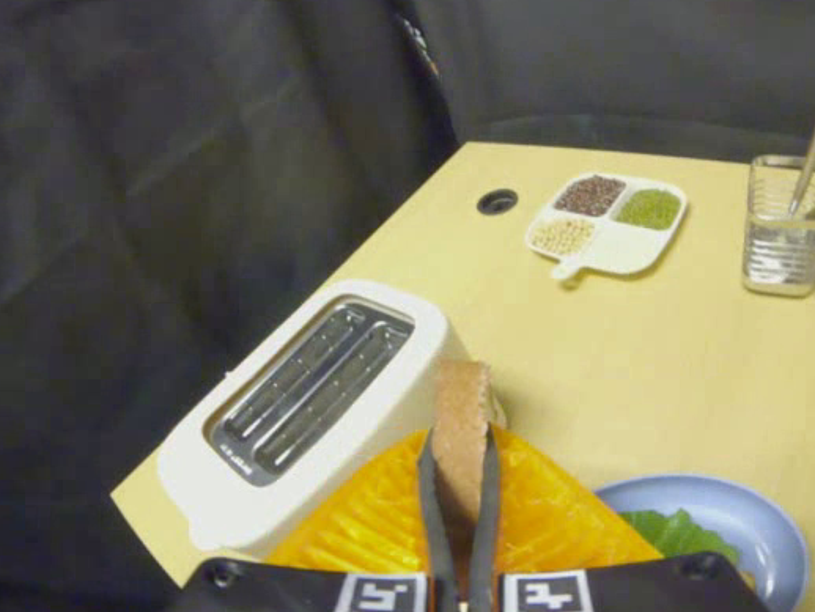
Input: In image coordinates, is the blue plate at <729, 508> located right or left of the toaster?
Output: Right.
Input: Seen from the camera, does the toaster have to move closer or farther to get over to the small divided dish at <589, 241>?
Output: Farther.
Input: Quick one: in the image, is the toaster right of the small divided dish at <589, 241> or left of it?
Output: Left.
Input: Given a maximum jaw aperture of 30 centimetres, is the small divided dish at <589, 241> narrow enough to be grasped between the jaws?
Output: Yes.
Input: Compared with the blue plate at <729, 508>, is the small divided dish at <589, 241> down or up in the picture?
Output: Up.
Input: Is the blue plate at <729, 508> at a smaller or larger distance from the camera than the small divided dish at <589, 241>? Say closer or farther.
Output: Closer.
